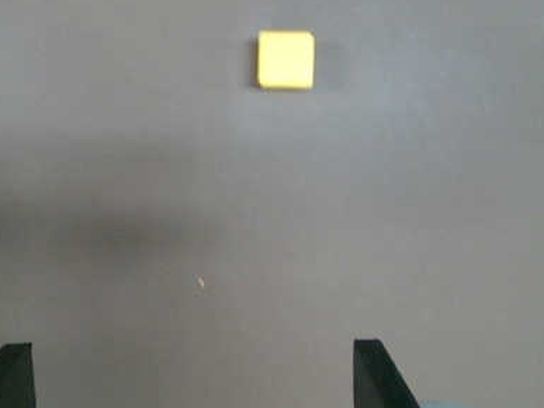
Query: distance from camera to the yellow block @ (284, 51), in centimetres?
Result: 51.0
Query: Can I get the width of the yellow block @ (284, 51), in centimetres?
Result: 5.1
